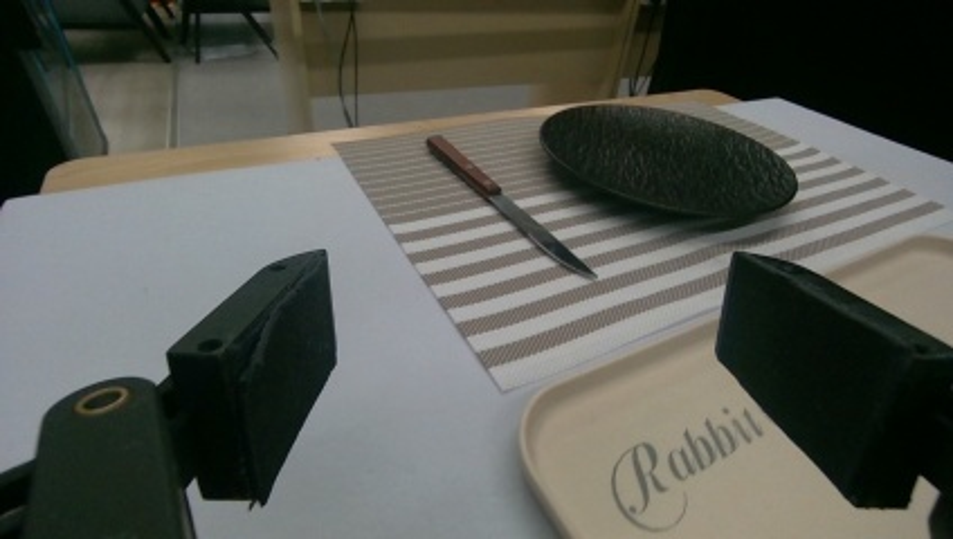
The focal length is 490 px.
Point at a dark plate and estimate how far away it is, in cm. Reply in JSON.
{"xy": [657, 156], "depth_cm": 43.0}
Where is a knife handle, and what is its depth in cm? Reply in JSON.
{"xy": [441, 149], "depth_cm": 40.3}
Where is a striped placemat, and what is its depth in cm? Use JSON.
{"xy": [540, 320], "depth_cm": 26.5}
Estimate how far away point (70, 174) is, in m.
0.38
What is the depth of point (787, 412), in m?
0.09
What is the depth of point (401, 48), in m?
1.50
